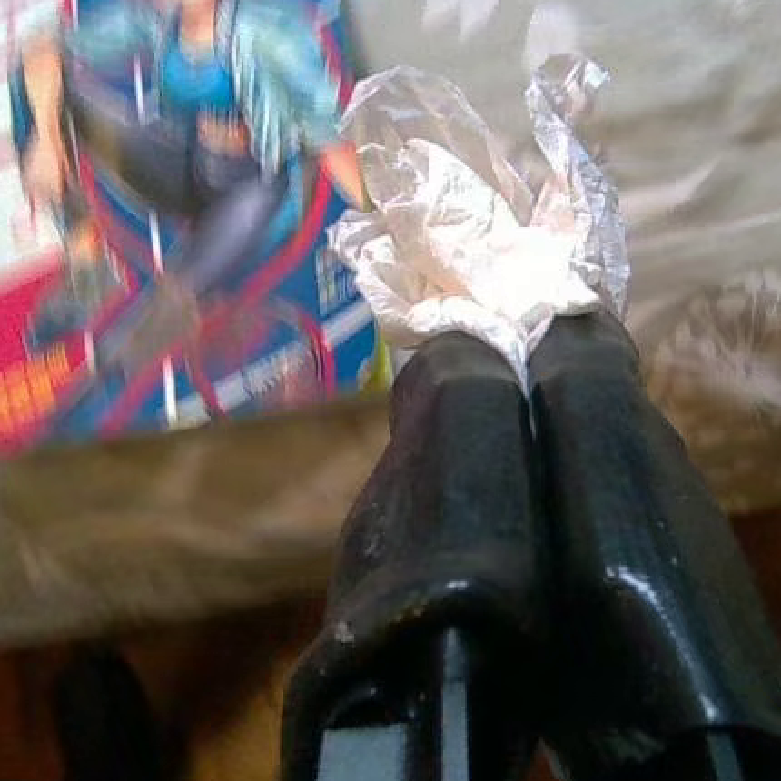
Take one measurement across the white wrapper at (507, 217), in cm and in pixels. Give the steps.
Physical size: about 4.6 cm
Opposite edges: (334, 230), (618, 210)
Size in pixels = sqrt((618 - 334)^2 + (230 - 210)^2) = 285 px
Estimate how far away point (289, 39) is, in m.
0.241
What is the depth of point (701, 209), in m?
0.254
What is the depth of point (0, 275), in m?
0.235
